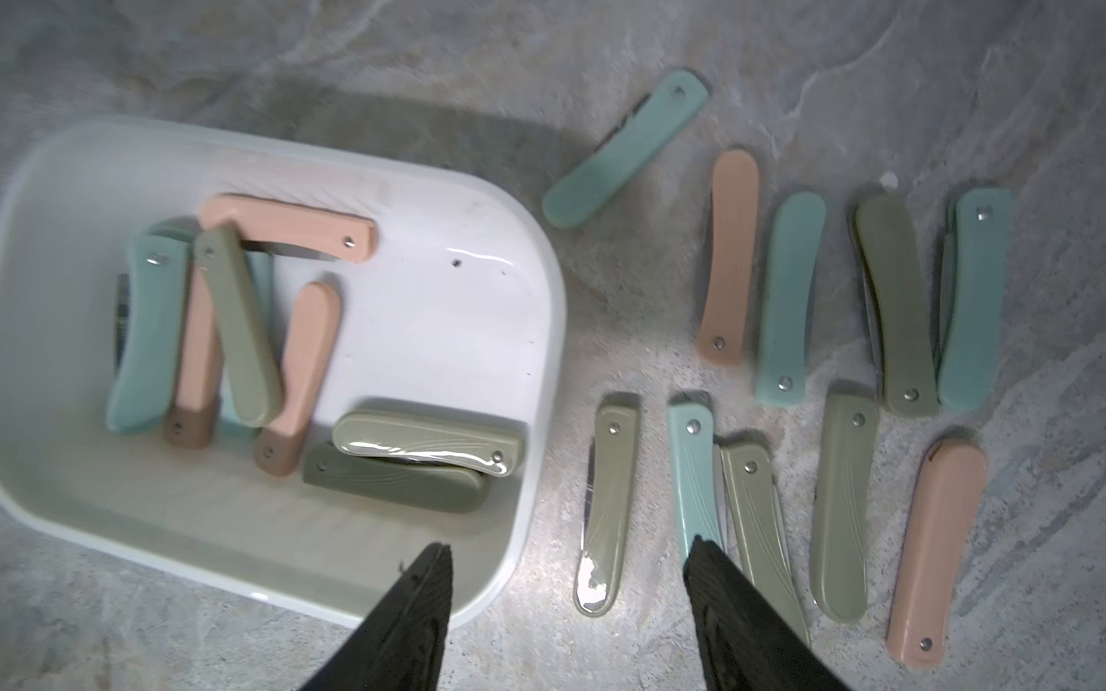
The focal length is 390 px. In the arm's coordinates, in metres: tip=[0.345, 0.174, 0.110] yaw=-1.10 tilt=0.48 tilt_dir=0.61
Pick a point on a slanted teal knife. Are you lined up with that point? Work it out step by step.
Slanted teal knife: pixel (625, 149)
Going straight down, the gripper lands at: (578, 446)
Gap right in the picture ≈ 0.024 m
Gap up in the picture ≈ 0.142 m
Picture right, in the arm's axes = (cos(yaw), sin(yaw)) = (cos(-1.10), sin(-1.10)) = (0.454, -0.891)
Picture up, in the arm's axes = (-sin(yaw), cos(yaw)) = (0.891, 0.454)
Move = gap right * picture right + gap up * picture up = 0.024 * (0.454, -0.891) + 0.142 * (0.891, 0.454) = (0.137, 0.043) m
Target = tip + move = (0.345, 0.174) + (0.137, 0.043) = (0.482, 0.217) m
Distance to move = sqrt(0.137^2 + 0.043^2) = 0.144 m
Lined up (within 0.02 m)? 0.144 >= 0.02, so no
